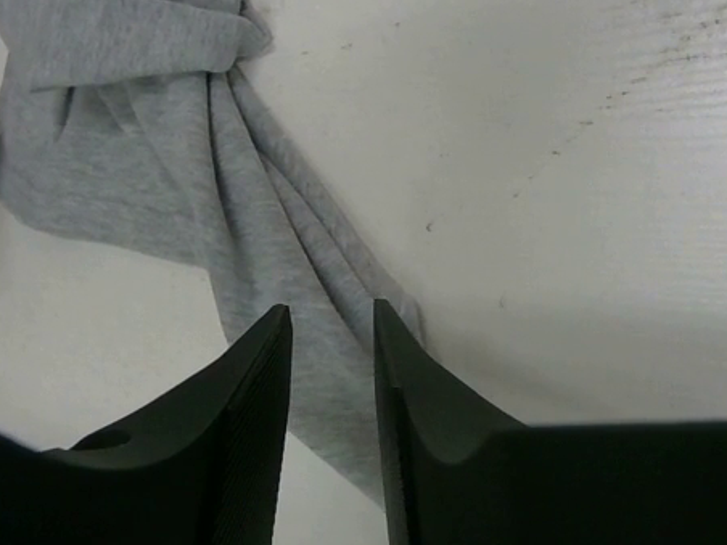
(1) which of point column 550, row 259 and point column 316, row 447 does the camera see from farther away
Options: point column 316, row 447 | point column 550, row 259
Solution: point column 316, row 447
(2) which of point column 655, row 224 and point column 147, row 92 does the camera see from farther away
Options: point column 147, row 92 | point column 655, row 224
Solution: point column 147, row 92
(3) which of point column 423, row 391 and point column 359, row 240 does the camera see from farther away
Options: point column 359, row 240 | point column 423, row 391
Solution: point column 359, row 240
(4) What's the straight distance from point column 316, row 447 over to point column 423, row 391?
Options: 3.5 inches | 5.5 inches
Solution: 5.5 inches
